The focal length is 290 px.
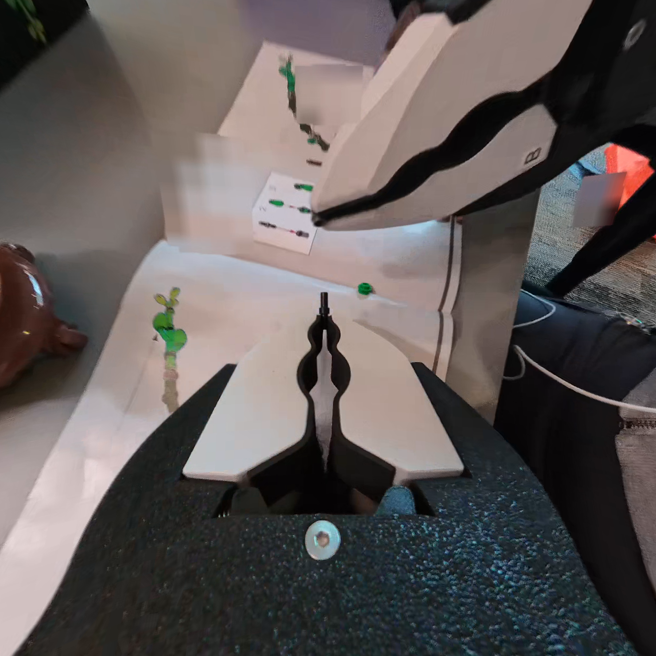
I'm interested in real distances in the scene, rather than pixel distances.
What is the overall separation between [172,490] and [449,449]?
0.06 metres

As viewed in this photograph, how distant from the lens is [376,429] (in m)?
0.07

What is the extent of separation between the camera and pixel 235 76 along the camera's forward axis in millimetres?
229

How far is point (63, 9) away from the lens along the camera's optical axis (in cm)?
22.3

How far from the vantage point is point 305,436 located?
0.233ft

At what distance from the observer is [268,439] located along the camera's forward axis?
7.0 cm

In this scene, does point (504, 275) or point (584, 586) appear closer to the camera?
point (584, 586)

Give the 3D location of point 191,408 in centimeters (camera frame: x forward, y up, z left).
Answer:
(7.9, -2.2, 3.7)

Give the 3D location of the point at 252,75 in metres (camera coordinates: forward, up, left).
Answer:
(0.230, 0.192, 0.059)

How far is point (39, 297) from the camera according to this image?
0.14 m

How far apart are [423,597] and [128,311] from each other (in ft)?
0.58

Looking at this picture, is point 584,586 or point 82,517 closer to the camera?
point 584,586

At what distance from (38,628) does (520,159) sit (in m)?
0.18

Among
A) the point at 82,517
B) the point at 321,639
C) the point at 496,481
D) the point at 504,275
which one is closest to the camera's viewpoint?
the point at 321,639

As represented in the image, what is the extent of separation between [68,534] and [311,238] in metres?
0.19

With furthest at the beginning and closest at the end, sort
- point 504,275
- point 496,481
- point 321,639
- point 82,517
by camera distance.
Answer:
point 504,275 > point 82,517 > point 496,481 > point 321,639

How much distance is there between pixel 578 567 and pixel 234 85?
0.30m

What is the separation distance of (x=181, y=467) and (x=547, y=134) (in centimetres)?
15.9

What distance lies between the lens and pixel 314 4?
266 mm

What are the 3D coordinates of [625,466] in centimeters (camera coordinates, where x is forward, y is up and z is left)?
(19.8, -9.4, -19.9)

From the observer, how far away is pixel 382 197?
0.347 feet

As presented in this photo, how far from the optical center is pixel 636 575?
183mm
